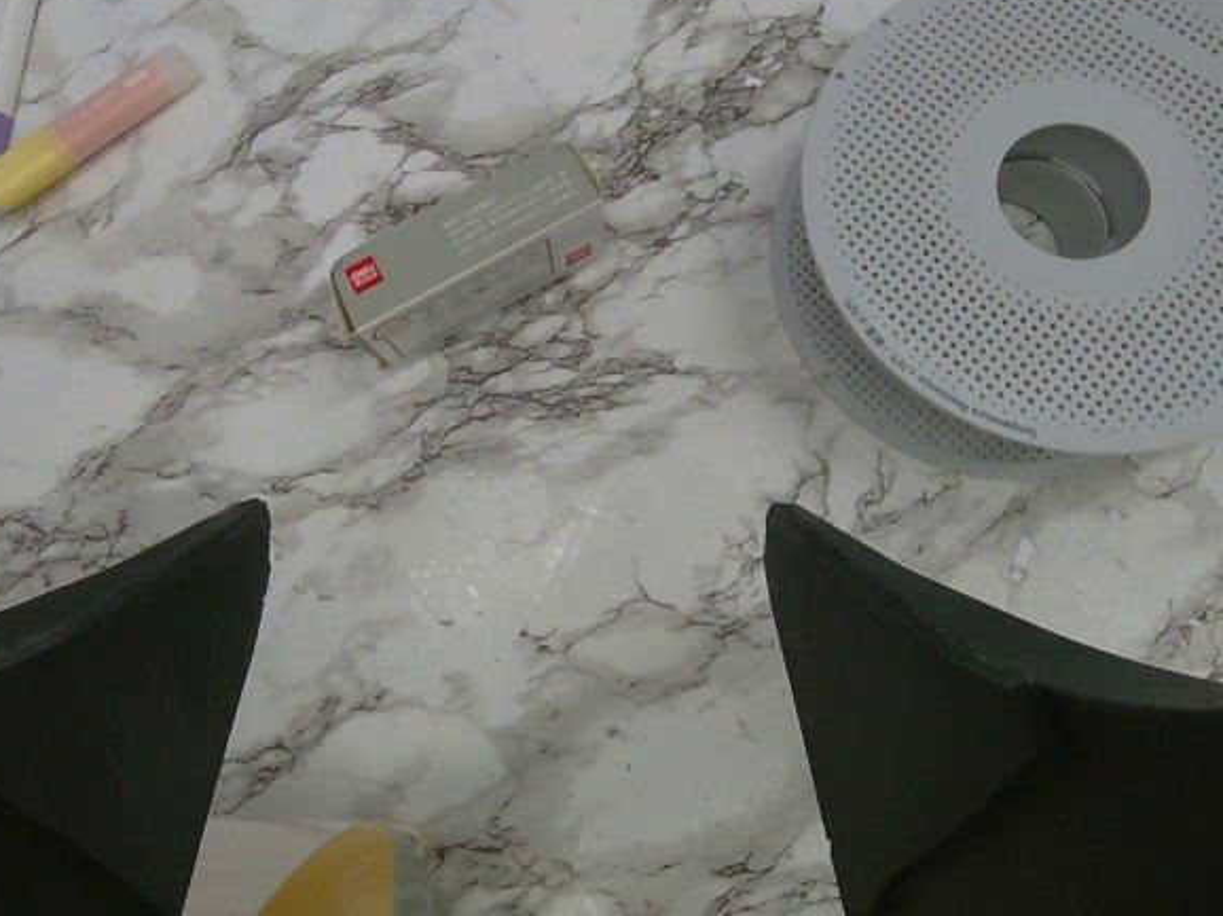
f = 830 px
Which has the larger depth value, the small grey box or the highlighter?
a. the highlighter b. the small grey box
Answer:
a. the highlighter
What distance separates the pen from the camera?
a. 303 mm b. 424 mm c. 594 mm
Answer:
b. 424 mm
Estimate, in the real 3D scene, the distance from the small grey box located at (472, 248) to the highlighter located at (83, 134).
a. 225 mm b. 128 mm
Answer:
a. 225 mm
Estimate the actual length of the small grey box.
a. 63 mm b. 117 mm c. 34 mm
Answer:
b. 117 mm
